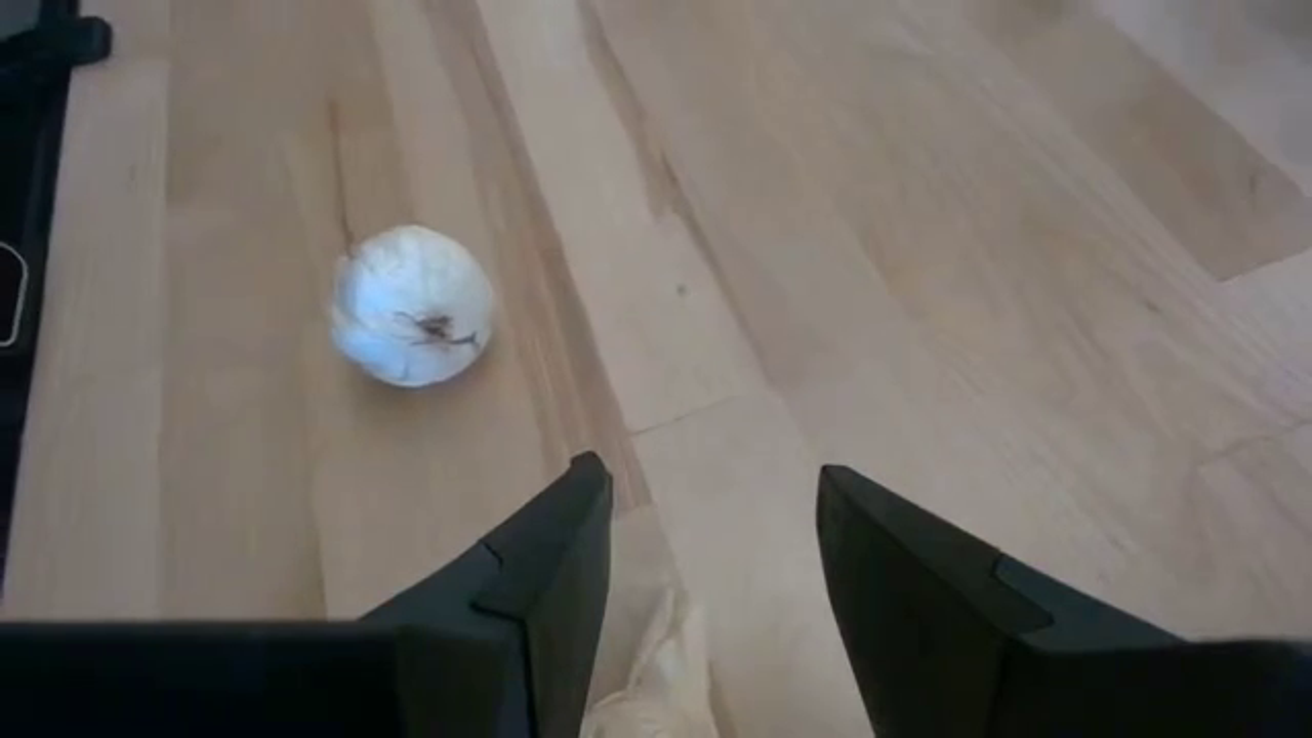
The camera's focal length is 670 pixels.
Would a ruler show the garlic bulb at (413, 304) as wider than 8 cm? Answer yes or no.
No.
